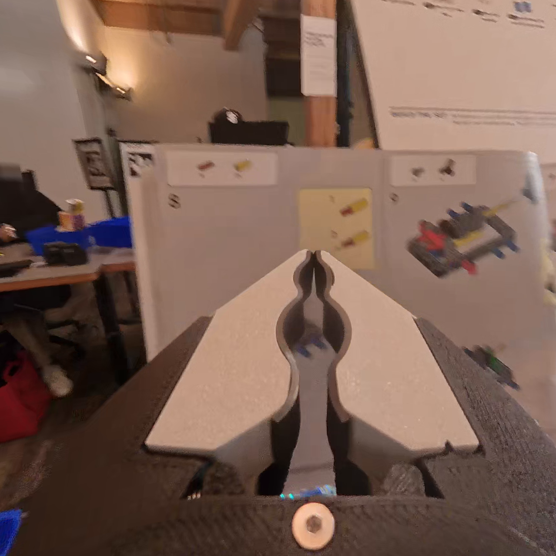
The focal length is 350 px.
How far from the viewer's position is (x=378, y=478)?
6.9cm

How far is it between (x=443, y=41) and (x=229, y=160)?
196 millimetres

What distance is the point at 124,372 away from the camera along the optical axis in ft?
6.039

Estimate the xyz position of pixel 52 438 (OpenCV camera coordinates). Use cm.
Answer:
(-92.6, 67.6, 156.6)

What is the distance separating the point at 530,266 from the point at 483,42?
178 mm

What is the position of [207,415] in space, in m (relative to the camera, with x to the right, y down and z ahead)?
(-0.014, 0.028, 0.071)

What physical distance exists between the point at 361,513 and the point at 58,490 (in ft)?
0.162

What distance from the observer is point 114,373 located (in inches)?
78.80

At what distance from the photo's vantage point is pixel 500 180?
206 mm

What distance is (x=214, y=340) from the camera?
0.090 meters

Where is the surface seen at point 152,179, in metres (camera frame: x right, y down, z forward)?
(-0.060, -0.047, 0.180)

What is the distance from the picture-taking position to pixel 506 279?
211mm

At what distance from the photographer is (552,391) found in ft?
0.698

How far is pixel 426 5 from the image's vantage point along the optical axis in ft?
0.830

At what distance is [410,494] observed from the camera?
5.4 centimetres
